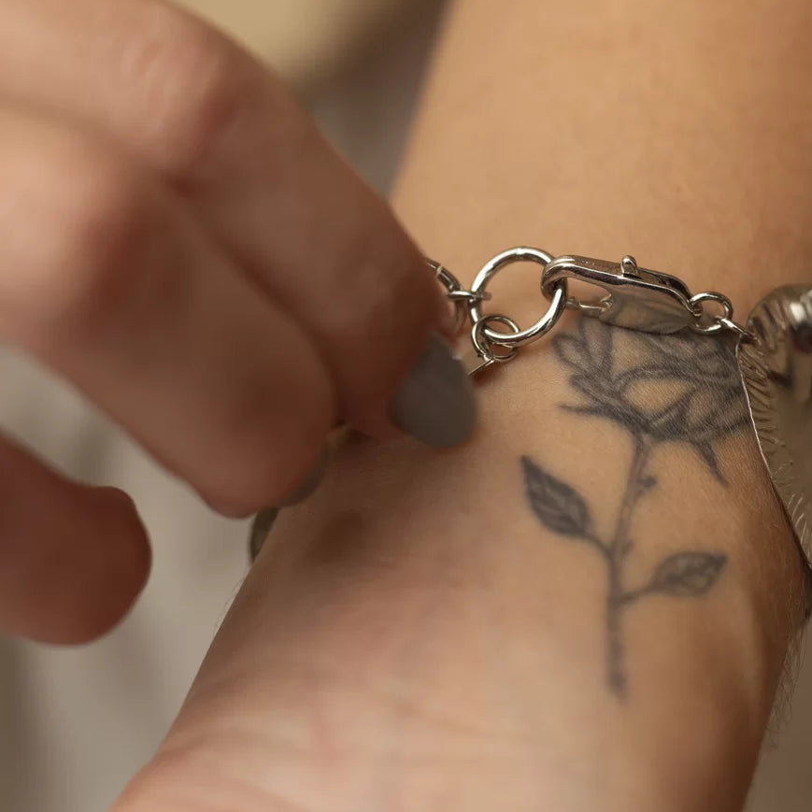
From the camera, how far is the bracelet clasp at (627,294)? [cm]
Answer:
20.1
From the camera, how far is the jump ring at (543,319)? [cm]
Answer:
20.2
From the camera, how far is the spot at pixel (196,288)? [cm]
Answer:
15.1
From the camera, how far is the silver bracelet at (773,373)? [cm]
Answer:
20.8
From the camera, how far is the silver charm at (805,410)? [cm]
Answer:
21.0
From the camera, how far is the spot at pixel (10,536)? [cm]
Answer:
16.2
